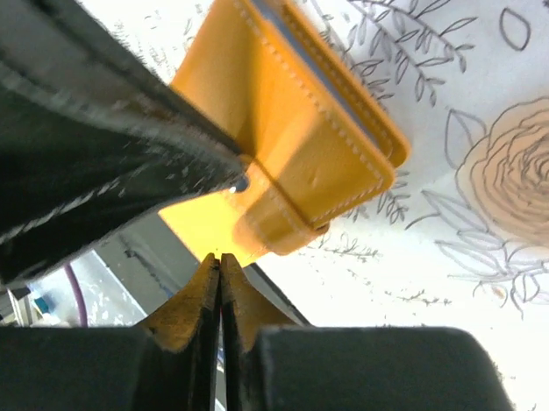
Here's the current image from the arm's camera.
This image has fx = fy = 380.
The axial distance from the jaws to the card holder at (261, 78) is 2.3 cm.
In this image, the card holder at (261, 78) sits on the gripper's right.
